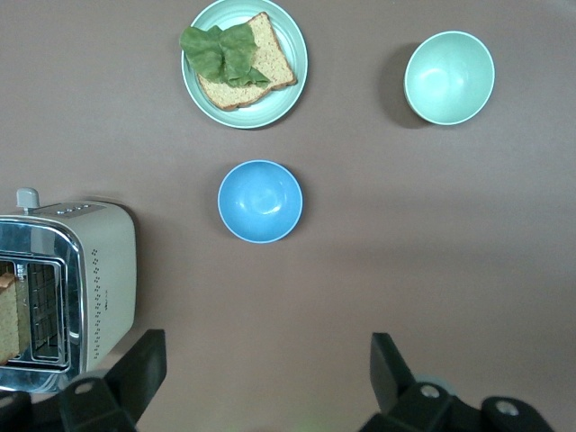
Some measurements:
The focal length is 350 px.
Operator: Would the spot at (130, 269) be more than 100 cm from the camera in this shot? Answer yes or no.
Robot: No
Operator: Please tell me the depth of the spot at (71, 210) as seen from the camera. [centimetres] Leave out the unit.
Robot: 51.3
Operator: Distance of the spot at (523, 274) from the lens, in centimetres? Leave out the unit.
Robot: 62.7
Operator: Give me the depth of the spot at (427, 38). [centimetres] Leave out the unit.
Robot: 56.0
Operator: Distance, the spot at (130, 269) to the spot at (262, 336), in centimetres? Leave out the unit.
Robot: 26.5
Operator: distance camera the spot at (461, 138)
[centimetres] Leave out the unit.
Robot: 58.6
